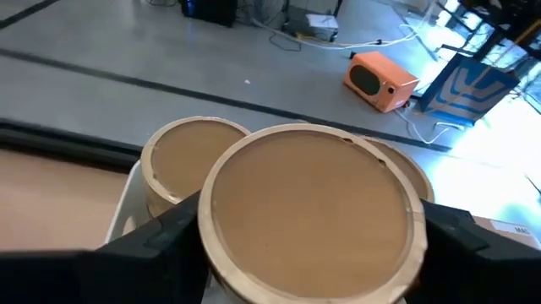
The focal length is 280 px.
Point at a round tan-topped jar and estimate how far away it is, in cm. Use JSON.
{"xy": [308, 212], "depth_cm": 8.1}
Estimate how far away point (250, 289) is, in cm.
6.4
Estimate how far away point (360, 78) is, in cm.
202.0
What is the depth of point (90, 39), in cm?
192.1
